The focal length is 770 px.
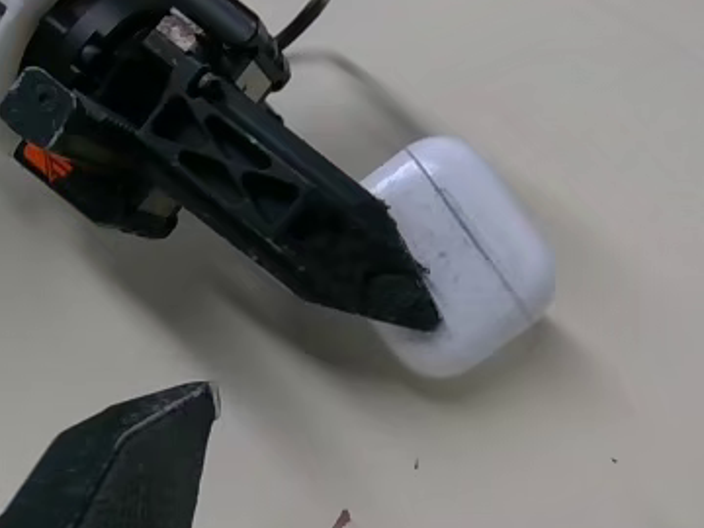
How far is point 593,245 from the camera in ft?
0.806

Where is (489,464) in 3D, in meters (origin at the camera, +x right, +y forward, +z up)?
(0.035, 0.190, -0.051)

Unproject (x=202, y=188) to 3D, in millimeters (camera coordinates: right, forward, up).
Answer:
(-32, 173, 16)

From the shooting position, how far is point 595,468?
0.612ft

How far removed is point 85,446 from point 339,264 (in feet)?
0.342

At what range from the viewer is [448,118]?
0.298 metres

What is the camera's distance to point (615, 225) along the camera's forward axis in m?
0.253

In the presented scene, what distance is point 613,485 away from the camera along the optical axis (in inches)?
7.15

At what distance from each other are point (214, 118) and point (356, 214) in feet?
0.121

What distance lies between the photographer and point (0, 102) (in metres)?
0.183

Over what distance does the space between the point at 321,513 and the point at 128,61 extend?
11.3cm

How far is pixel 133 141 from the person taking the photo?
17.7 cm

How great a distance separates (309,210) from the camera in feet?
0.562

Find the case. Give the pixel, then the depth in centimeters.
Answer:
[466, 257], 18.9 centimeters

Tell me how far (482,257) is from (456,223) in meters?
0.010
